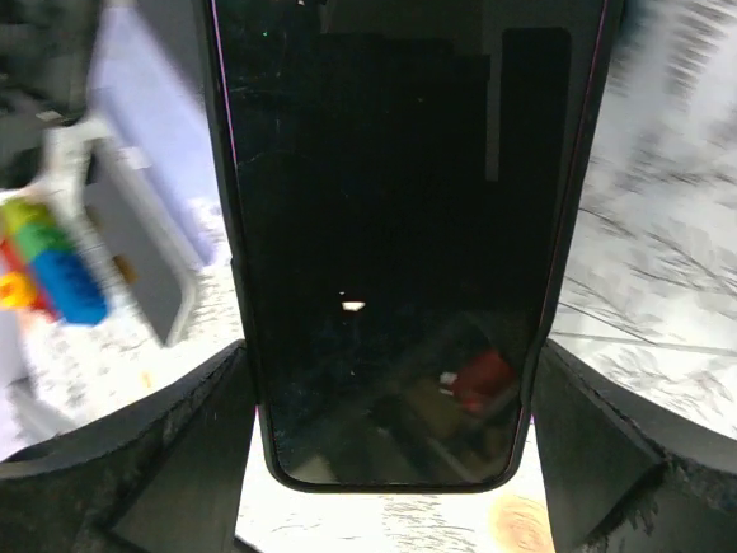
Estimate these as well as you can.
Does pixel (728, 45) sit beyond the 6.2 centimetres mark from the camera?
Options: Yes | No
Yes
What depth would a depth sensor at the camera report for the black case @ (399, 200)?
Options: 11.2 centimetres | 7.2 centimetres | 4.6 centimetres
11.2 centimetres
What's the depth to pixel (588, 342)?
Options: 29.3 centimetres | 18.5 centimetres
18.5 centimetres
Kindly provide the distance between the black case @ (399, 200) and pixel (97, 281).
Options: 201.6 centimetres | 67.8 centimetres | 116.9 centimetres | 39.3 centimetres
39.3 centimetres
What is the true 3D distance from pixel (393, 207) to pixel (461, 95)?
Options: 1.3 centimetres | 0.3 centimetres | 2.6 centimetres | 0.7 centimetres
2.6 centimetres
